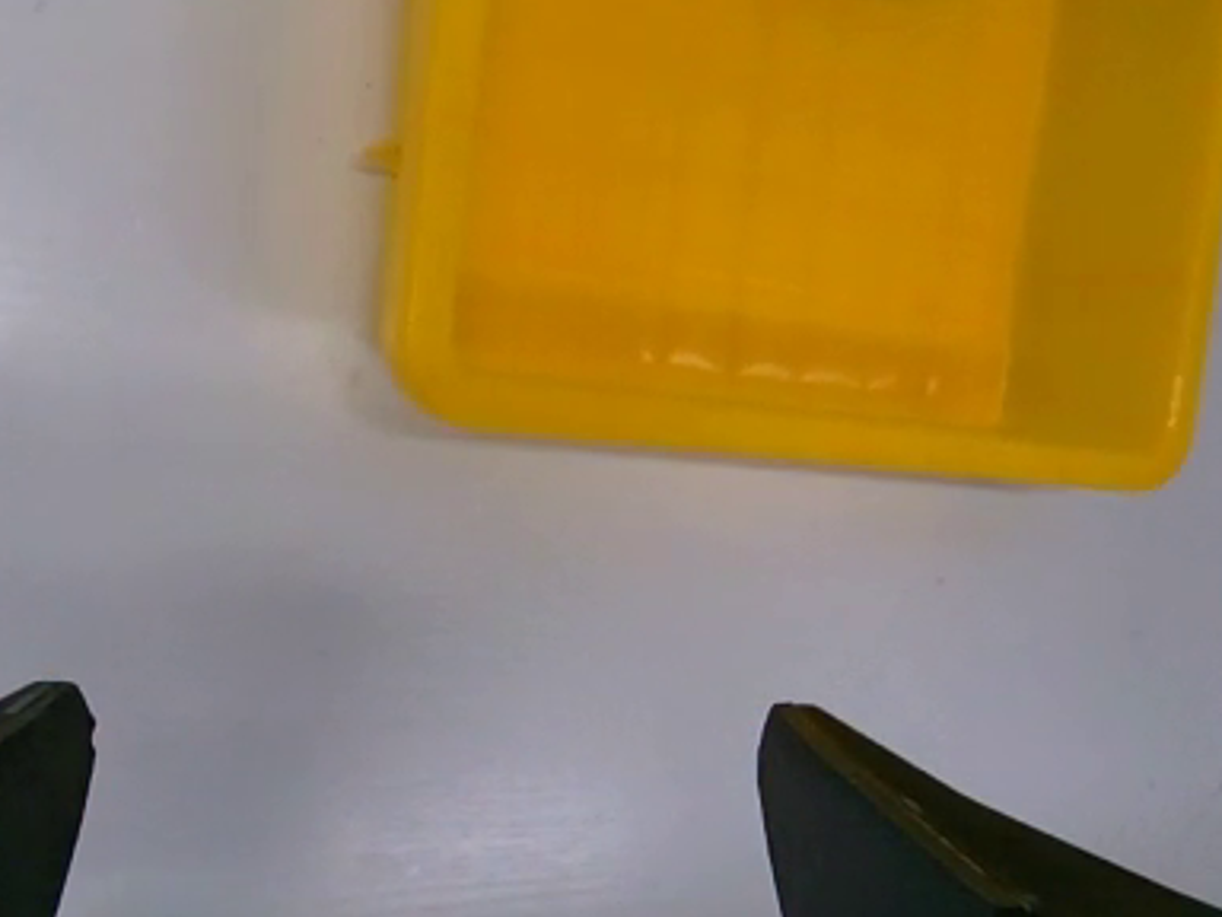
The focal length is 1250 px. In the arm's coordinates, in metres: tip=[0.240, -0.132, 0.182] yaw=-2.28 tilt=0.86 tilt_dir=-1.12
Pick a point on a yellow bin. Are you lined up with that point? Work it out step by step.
Yellow bin: at (746, 199)
Where the gripper would land, going straight down: (147, 568)
Error right in the image ≈ 0.169 m
Error up in the image ≈ 0.101 m
Image right, in the arm's axes = (cos(yaw), sin(yaw)) = (cos(-2.28), sin(-2.28)) = (-0.651, -0.759)
Image up, in the arm's axes = (-sin(yaw), cos(yaw)) = (0.759, -0.651)
Move = error right × image right + error up × image up = 0.169 × (-0.651, -0.759) + 0.101 × (0.759, -0.651) = (-0.033, -0.194) m
Target = tip + move = (0.240, -0.132) + (-0.033, -0.194) = (0.207, -0.326) m
Distance to move = √((-0.033)² + (-0.194)²) = 0.197 m
Lined up (within 0.02 m)? 0.197 ≥ 0.02, so no
